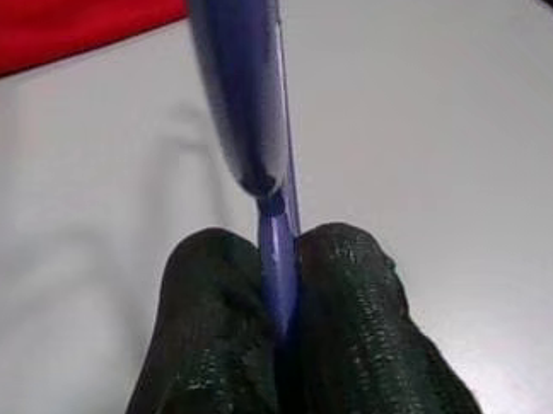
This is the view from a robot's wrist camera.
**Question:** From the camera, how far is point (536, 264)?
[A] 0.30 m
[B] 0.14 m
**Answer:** [A] 0.30 m

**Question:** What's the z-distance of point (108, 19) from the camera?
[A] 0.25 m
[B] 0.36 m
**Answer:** [B] 0.36 m

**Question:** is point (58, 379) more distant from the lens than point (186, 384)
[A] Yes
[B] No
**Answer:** [A] Yes

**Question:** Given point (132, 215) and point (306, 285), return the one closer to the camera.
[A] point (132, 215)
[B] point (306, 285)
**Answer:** [B] point (306, 285)

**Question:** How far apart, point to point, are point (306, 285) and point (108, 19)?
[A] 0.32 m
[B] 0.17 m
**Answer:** [A] 0.32 m

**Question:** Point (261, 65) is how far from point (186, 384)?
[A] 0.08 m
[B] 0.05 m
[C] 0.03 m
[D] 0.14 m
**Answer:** [C] 0.03 m

